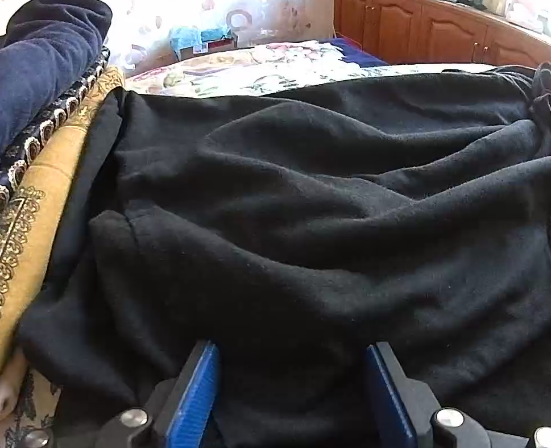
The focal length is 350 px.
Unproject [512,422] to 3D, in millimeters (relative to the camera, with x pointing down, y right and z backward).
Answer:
(69, 84, -88)

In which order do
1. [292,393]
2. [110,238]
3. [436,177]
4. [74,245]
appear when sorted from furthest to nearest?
1. [436,177]
2. [74,245]
3. [110,238]
4. [292,393]

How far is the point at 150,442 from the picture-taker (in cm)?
6.6

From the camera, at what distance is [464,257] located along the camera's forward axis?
0.136m

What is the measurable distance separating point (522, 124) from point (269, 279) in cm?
22.7

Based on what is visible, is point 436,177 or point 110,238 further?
point 436,177

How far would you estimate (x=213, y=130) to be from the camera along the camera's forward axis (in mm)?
203

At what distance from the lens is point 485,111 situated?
23.2 centimetres

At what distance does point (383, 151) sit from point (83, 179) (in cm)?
16.8

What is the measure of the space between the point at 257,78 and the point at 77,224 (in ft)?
3.224

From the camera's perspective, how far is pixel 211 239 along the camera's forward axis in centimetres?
12.7

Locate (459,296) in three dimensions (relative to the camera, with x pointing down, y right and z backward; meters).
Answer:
(0.028, 0.074, -0.124)

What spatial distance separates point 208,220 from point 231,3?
1962mm

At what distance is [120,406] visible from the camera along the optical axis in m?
0.099

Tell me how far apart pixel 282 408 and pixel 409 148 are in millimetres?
155

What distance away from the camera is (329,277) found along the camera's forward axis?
0.397 ft

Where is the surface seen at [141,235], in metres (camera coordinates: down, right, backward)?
(0.003, -0.053, -0.130)

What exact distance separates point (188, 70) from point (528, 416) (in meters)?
1.256

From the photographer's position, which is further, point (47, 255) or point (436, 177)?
point (436, 177)

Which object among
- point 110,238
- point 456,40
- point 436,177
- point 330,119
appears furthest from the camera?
point 456,40

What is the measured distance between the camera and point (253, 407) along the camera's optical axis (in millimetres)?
102

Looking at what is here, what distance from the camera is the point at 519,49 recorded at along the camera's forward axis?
38.63 inches

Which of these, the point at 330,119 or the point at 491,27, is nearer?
the point at 330,119
